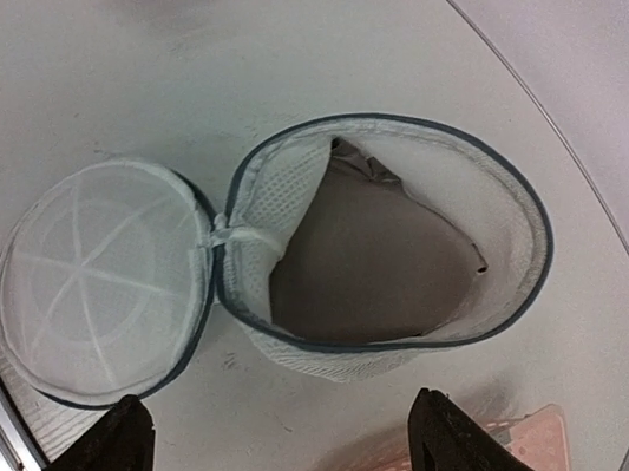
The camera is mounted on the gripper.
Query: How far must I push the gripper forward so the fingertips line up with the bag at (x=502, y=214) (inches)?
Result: 5 inches in the pointing direction.
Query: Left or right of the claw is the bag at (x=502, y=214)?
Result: right
